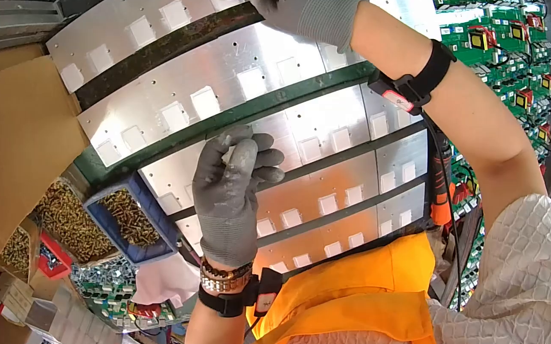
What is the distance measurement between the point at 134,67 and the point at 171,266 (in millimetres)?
374

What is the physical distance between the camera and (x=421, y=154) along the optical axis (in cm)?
39.2

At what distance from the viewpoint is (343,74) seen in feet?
1.098

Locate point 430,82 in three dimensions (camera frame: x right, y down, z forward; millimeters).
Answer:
(145, -82, 202)

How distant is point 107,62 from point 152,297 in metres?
0.426

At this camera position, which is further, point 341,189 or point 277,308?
point 277,308

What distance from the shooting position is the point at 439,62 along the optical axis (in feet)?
0.619

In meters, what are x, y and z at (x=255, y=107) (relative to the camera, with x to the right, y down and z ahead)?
(-0.025, -0.085, 0.340)

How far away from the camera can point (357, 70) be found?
13.28 inches

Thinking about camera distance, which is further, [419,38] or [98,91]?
[98,91]

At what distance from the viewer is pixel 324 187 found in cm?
38.8

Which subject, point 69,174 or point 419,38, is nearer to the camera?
point 419,38

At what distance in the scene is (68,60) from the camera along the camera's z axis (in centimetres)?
23.0

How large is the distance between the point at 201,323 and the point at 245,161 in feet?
0.723

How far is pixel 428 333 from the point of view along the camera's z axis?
16.4 centimetres

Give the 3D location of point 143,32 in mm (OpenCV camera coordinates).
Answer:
(-148, -166, 246)

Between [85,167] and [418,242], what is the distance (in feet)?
2.085

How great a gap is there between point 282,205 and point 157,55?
0.275 m

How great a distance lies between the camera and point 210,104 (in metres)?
0.302

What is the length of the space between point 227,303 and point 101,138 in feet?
0.877

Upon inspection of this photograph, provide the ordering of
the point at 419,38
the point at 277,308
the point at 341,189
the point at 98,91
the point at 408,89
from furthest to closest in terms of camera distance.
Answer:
the point at 277,308
the point at 341,189
the point at 98,91
the point at 408,89
the point at 419,38

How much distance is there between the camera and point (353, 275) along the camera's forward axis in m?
0.403

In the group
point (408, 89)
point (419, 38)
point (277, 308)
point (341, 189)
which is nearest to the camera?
point (419, 38)
